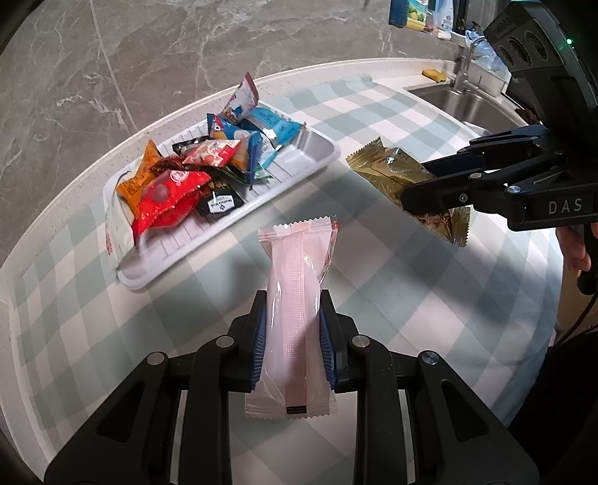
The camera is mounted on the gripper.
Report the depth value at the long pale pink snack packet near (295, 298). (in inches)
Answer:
About 4.2 in
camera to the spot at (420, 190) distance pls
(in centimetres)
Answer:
About 11.8 cm
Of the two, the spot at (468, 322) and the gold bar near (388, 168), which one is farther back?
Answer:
The spot at (468, 322)
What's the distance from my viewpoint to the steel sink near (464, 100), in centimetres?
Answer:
About 65.0 cm
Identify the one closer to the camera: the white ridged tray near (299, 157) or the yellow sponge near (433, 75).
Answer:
The white ridged tray
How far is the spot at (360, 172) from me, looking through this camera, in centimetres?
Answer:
About 13.5 cm
